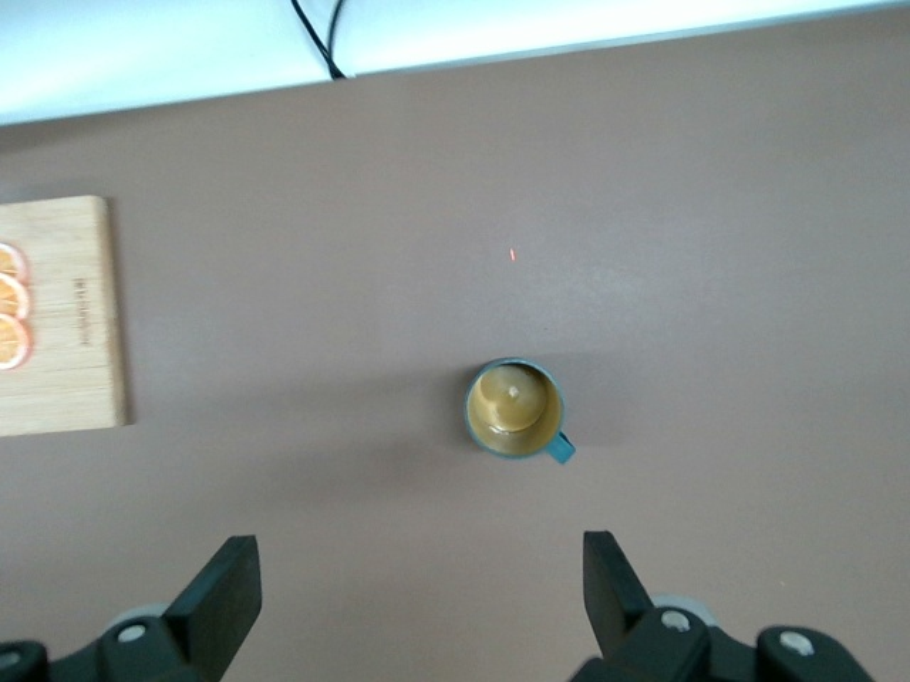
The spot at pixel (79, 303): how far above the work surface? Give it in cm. 1.8
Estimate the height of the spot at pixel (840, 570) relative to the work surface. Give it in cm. 0.0
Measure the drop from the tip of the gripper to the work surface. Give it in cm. 38.1
